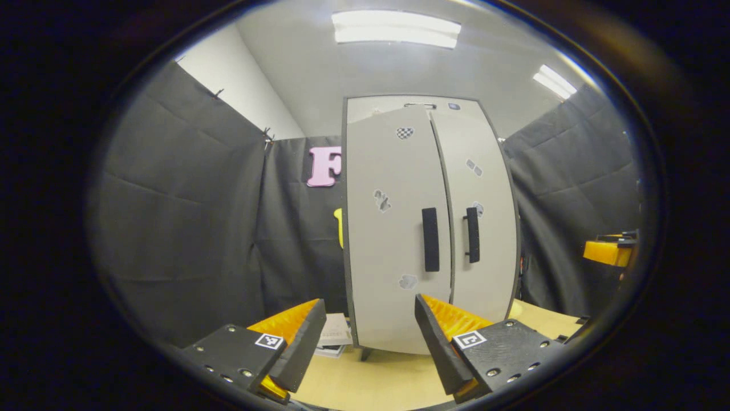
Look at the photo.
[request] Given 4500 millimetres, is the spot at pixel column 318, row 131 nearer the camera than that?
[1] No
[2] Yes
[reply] [2] Yes
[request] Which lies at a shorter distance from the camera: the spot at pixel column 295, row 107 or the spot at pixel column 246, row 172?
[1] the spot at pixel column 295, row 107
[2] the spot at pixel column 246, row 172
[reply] [2] the spot at pixel column 246, row 172
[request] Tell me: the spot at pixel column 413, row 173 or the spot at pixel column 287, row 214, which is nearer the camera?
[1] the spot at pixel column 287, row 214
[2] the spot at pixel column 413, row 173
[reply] [2] the spot at pixel column 413, row 173
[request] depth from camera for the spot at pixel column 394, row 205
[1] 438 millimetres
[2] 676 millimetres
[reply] [1] 438 millimetres
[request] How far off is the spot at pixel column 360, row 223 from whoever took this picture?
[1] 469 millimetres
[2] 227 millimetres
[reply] [1] 469 millimetres
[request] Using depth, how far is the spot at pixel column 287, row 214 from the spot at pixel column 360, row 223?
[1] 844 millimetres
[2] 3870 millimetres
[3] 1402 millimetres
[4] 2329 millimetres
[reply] [1] 844 millimetres
